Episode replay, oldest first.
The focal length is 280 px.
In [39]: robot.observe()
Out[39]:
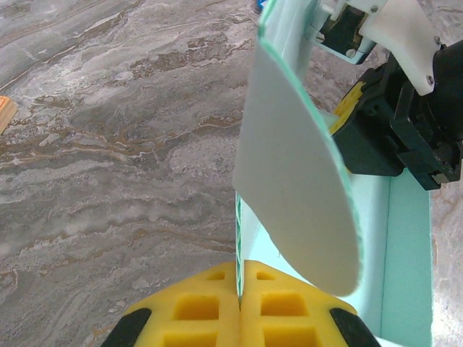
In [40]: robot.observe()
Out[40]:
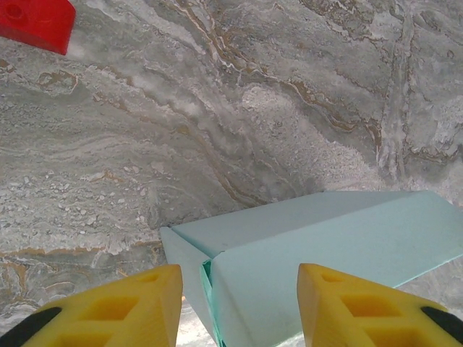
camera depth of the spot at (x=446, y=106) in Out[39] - 6 inches
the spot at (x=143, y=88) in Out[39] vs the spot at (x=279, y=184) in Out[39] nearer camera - The spot at (x=279, y=184) in Out[39]
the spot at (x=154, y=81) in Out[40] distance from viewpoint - 8 inches
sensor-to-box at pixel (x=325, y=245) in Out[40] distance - 5 inches
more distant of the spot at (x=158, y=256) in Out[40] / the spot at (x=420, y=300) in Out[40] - The spot at (x=158, y=256) in Out[40]
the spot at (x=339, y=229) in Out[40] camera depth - 6 inches
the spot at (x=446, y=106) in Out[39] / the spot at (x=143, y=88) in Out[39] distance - 9 inches
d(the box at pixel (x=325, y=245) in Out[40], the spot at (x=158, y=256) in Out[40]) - 5 inches
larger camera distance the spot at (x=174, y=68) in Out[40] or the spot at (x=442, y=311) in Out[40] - The spot at (x=174, y=68) in Out[40]
